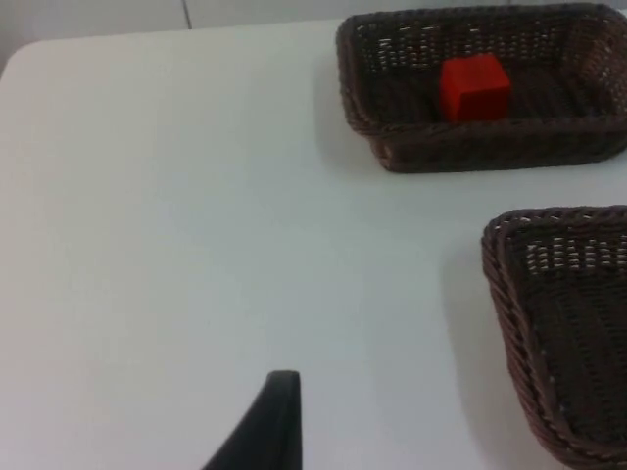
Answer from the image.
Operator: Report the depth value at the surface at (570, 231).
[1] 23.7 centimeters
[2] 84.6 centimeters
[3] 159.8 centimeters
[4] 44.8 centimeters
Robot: [4]
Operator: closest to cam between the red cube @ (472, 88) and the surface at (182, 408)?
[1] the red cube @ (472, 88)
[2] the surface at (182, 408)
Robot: [2]
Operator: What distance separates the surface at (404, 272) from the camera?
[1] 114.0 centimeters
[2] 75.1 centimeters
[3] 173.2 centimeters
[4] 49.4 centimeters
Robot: [4]
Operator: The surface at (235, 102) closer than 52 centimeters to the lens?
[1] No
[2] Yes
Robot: [1]
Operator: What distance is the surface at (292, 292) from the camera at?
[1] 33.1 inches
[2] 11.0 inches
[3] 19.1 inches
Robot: [3]
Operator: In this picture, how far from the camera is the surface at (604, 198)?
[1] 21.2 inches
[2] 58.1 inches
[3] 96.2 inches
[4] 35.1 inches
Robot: [1]
